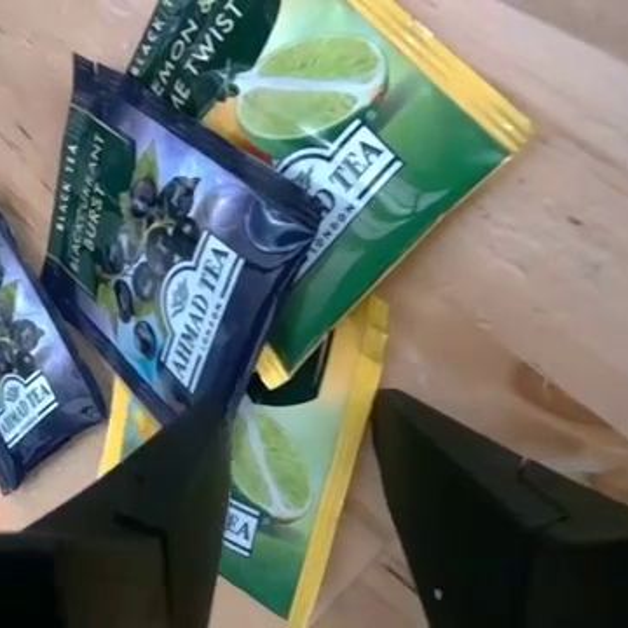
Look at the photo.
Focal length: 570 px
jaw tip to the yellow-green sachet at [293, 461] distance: 1.0 centimetres.
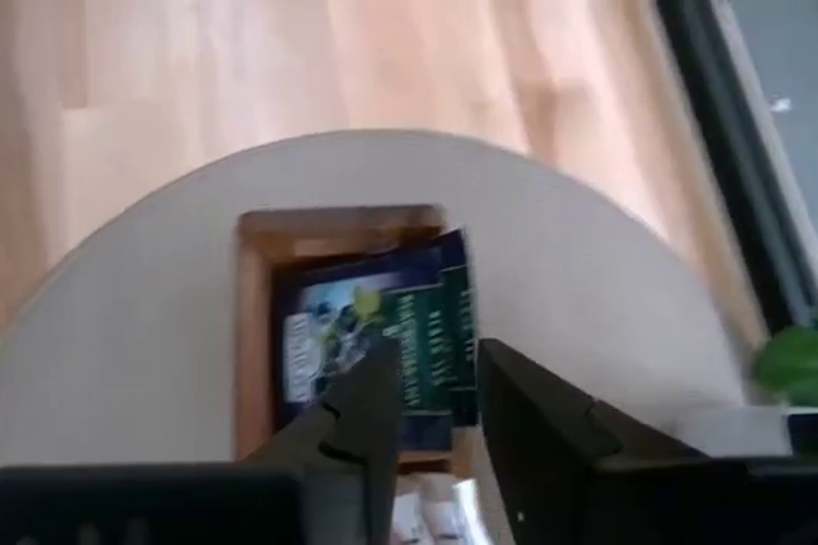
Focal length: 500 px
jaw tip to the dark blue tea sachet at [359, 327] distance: 6.8 centimetres.
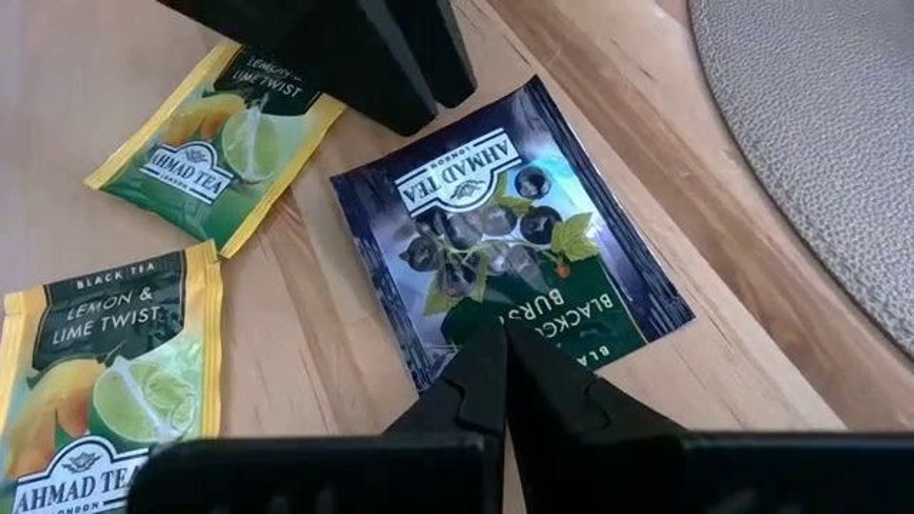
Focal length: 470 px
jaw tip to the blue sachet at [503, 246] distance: 2.4 centimetres.
